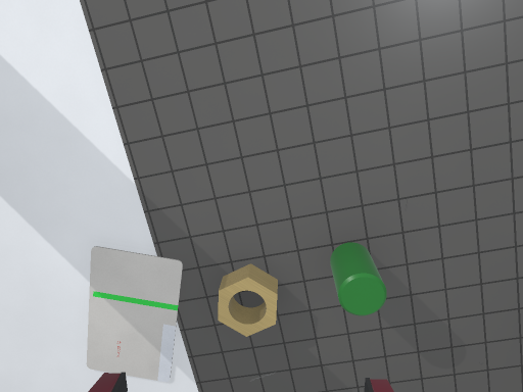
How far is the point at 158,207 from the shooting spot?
0.229 metres

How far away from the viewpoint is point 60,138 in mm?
222

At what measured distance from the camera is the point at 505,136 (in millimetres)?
208

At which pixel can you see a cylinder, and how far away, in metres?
(356, 280), 0.191 metres

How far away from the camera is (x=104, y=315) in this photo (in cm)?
25.0

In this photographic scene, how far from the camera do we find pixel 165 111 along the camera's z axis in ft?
0.703

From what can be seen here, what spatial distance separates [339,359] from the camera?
25.0 cm

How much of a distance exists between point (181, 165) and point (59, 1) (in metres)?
0.100

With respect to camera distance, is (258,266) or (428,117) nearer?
(428,117)

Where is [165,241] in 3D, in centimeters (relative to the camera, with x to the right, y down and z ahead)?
(-5.5, 2.6, 23.5)

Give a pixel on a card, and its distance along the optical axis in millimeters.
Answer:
(133, 312), 249 millimeters

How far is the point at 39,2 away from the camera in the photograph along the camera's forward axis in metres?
0.204

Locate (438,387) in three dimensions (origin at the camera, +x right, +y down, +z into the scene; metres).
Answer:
(0.109, 0.118, 0.252)

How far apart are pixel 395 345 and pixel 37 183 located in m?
0.228

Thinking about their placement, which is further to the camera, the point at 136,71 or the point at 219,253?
the point at 219,253

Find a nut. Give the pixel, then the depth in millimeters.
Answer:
(244, 315), 236 millimeters

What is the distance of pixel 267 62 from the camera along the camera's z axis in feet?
0.671

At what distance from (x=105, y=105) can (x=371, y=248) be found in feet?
0.536

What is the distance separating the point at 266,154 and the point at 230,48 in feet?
0.185
